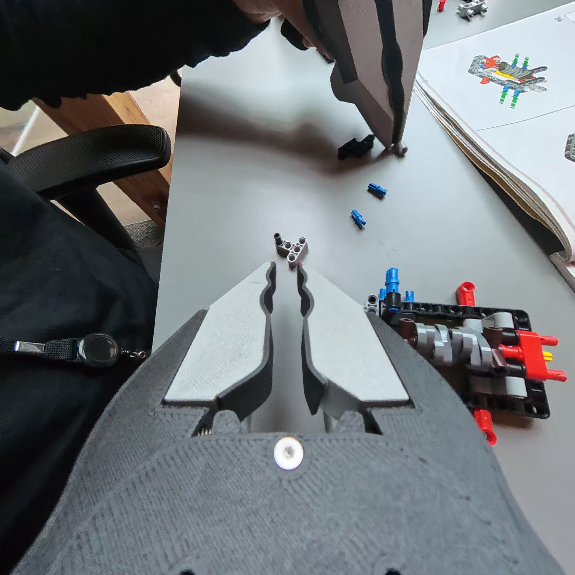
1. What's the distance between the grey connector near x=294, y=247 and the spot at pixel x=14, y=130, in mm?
Somewhere around 2651 mm.
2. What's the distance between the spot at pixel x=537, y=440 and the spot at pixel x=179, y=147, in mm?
Somewhere around 366 mm.
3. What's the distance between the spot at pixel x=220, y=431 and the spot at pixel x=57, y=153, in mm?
Somewhere around 435 mm.
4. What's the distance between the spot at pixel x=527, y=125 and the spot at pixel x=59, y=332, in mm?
Somewhere around 405 mm.
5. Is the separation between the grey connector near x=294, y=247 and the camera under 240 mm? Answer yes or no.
yes
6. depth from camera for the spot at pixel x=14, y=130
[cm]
168.1 cm.
